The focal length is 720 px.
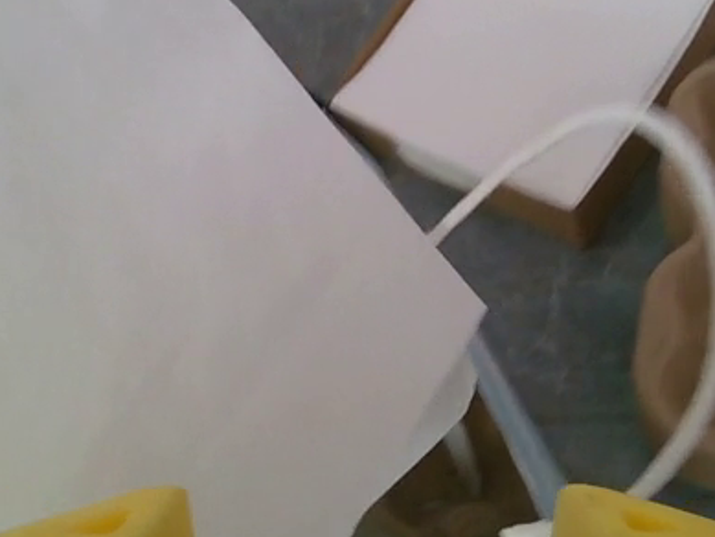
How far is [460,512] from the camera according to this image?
402 millimetres

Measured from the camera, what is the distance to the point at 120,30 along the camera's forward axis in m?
0.15

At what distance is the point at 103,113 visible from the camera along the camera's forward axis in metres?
0.15

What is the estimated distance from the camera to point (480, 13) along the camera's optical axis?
0.50 metres

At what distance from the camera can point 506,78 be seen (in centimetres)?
47.0

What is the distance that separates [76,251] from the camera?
0.15m

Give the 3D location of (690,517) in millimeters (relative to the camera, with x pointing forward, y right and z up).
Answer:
(80, 37, -28)

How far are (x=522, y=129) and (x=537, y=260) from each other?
0.284 feet

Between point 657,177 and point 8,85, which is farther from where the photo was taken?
point 657,177

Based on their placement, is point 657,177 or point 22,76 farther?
point 657,177

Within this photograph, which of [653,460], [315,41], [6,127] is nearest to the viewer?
[6,127]

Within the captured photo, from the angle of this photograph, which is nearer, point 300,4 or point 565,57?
point 565,57

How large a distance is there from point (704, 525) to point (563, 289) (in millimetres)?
392

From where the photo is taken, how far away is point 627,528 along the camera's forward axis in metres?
0.08

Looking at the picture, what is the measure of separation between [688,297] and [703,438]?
0.224 feet

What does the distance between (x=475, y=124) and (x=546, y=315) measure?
13.2cm

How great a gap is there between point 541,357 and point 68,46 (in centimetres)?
36.1

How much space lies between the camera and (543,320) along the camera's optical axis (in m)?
0.46

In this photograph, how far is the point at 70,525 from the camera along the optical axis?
7.9 centimetres

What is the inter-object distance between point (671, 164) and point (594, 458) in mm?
171

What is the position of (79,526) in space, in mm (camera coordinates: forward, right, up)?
(80, -30, -28)

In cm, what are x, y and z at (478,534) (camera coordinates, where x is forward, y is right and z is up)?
(38.9, 6.5, -14.3)

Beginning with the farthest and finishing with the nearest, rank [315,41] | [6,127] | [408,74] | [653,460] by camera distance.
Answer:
[315,41], [408,74], [653,460], [6,127]
